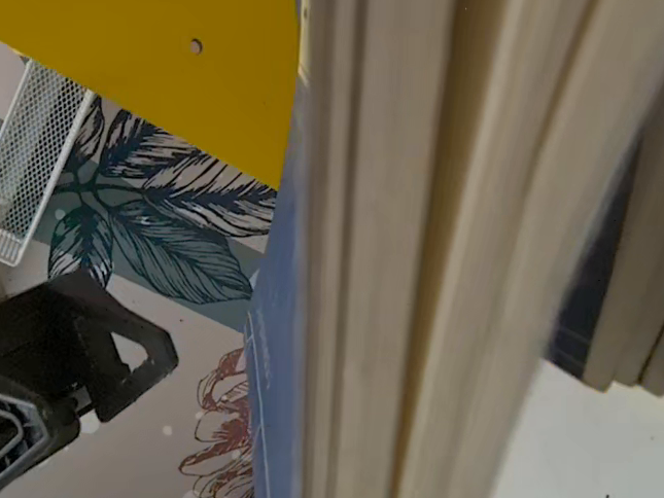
**Question:** Let me know the depth of point (80, 468).
A) 0.460 metres B) 0.730 metres
**Answer:** B

**Question:** In the actual world, point (206, 427) is how far from point (210, 393)?
A) 0.038 metres B) 0.008 metres C) 0.023 metres D) 0.014 metres
**Answer:** A

**Question:** hey which is further back, point (217, 328) or point (48, 291)
A) point (48, 291) B) point (217, 328)
**Answer:** B

**Question:** depth of point (206, 427)
A) 0.760 metres B) 1.115 metres C) 0.518 metres
**Answer:** A

**Question:** What is the depth value of point (84, 144)?
A) 0.676 metres B) 0.373 metres
**Answer:** A

**Question:** Compare the depth of point (210, 393) and point (170, 55); which is closer to the camera?
A) point (170, 55) B) point (210, 393)
**Answer:** A

**Question:** Find the distance between point (48, 291) and point (217, 328).
A) 0.436 metres B) 0.629 metres
**Answer:** A

